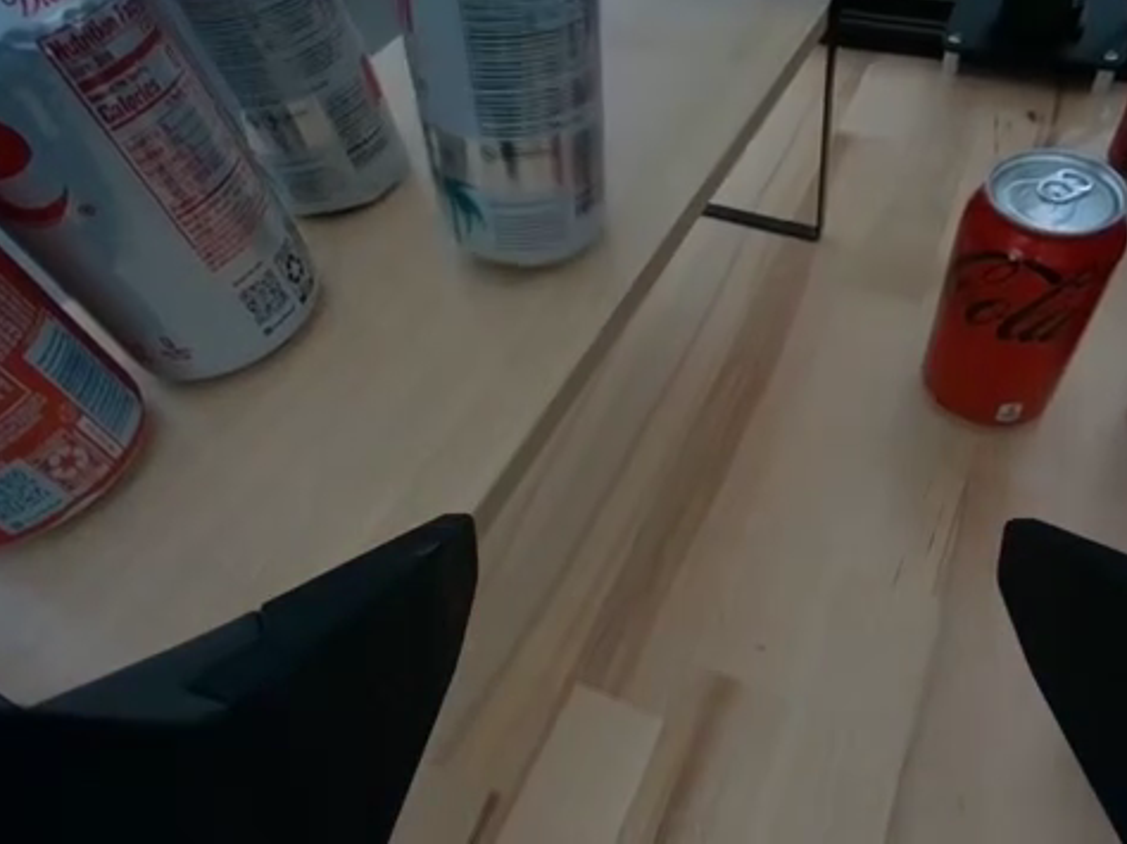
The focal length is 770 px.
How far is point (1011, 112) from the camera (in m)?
0.55
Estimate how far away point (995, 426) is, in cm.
38.4
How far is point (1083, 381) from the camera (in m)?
0.40
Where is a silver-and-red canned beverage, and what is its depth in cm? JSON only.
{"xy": [70, 120], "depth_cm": 17.8}
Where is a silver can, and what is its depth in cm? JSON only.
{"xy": [505, 43], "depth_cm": 19.9}
